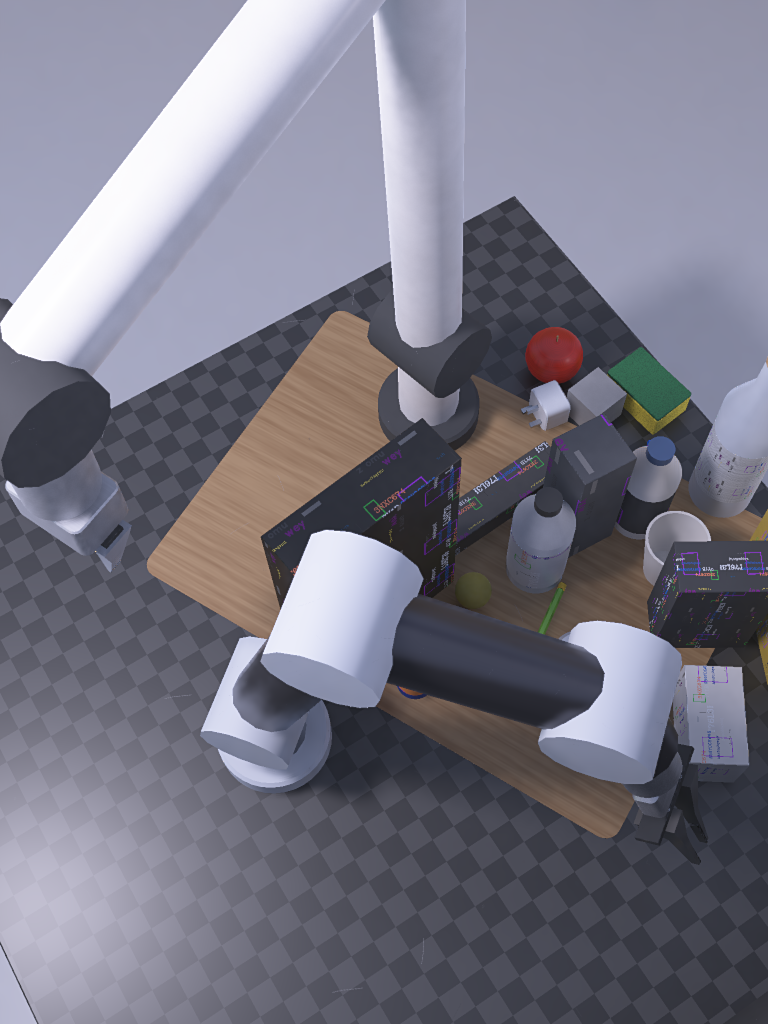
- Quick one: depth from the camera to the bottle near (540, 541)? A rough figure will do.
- 4 ft
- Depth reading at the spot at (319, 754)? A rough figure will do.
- 4 ft
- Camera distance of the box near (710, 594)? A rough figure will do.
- 4 ft
